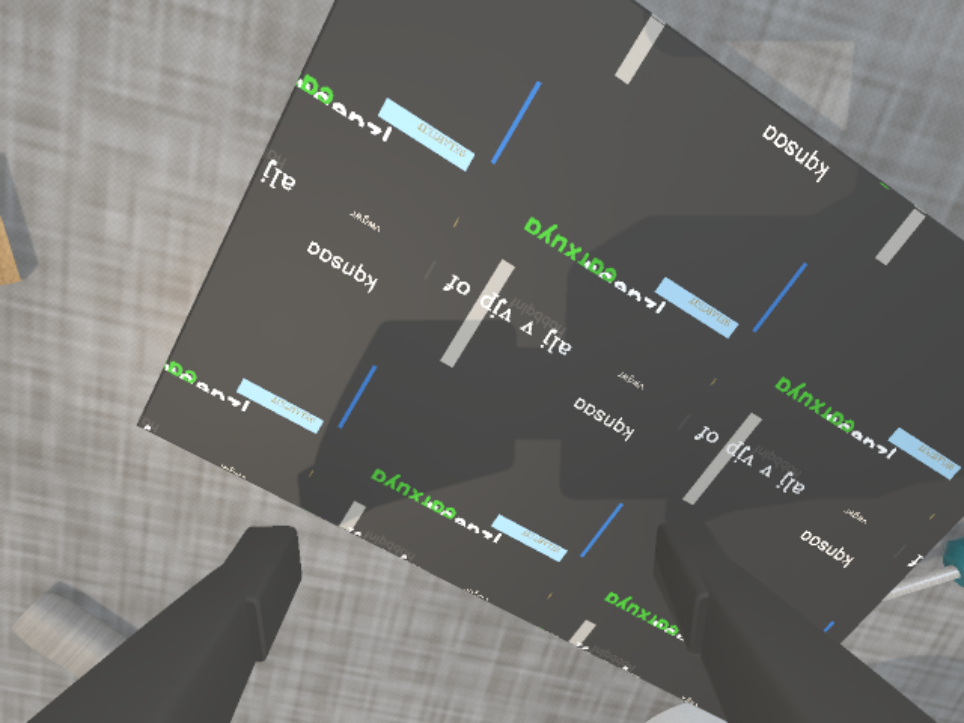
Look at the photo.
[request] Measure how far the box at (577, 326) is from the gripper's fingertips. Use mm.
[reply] 48
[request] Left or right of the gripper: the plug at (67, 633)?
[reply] left
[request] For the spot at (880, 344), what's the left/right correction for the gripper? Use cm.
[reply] right 8.0
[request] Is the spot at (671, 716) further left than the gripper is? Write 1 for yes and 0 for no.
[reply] 0
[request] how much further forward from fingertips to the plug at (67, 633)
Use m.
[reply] 0.032
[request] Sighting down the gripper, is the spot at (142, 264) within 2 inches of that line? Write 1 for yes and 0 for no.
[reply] 0
